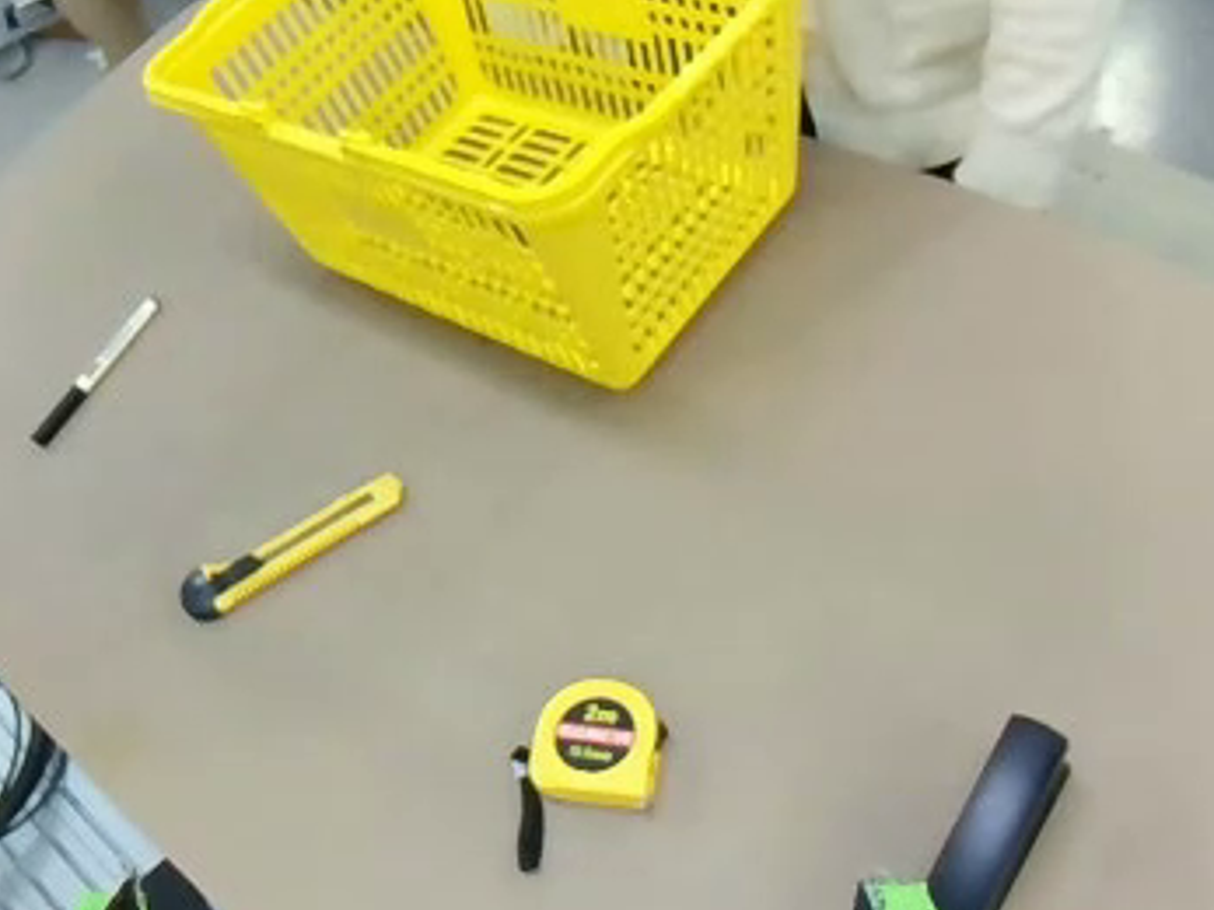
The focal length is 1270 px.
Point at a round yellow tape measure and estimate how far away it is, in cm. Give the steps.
Pixel: (600, 733)
Edges: (523, 792), (658, 719)
Apparent span = sqrt((658 - 523)^2 + (792 - 719)^2) = 153 px
Real span ≈ 7.4 cm
Depth = focal length * real span / apparent span = 1270 * 7.4 / 153 = 61.4 cm
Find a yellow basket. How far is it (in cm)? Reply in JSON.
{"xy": [505, 92], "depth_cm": 89.2}
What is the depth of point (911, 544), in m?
0.612
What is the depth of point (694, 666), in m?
0.613
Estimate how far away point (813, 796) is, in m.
0.558
